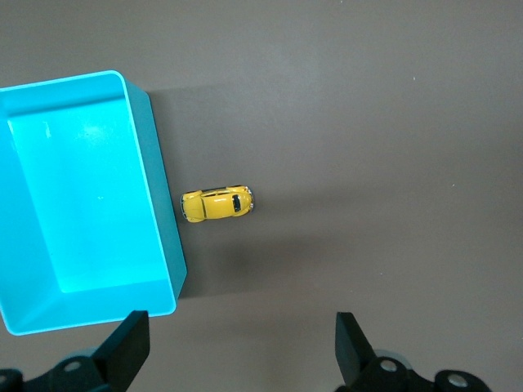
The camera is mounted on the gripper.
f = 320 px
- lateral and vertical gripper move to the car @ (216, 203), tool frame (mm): 59 to the left / 29 up
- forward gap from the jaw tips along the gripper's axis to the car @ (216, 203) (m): 0.306
